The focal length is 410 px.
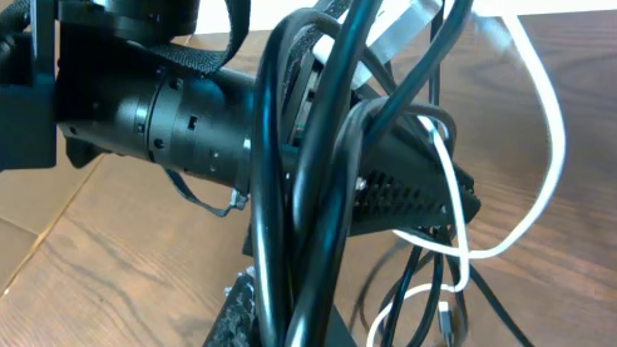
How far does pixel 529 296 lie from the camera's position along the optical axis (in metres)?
0.39

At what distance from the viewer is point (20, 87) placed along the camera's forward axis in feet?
0.47

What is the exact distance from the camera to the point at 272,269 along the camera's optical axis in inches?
2.79

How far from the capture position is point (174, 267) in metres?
0.61

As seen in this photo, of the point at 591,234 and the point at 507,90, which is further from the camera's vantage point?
the point at 507,90

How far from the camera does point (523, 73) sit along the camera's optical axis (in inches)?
20.45

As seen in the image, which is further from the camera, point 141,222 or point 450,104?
point 141,222

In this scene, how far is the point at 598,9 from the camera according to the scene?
519 millimetres

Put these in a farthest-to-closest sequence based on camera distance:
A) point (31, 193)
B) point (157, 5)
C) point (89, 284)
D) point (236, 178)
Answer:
point (31, 193), point (89, 284), point (236, 178), point (157, 5)

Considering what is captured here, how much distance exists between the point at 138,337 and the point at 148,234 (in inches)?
6.91

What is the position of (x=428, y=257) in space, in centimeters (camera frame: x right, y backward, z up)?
(12.5, -44.4, -8.9)

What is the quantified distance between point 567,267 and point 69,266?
782mm

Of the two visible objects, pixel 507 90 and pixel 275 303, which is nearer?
pixel 275 303

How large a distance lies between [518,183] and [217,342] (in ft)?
1.47

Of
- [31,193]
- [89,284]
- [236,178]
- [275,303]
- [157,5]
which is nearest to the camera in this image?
[275,303]

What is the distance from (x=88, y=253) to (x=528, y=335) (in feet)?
2.32

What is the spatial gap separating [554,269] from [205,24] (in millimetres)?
869

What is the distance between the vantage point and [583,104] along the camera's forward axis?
1.525 feet

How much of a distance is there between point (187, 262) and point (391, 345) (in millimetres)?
330

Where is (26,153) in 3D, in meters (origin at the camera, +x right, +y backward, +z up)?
(-0.112, -0.151, 0.008)

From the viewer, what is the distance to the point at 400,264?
1.506 feet

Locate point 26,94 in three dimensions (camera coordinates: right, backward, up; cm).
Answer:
(-10.6, -14.2, 3.0)

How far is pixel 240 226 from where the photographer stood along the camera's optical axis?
59.7 centimetres
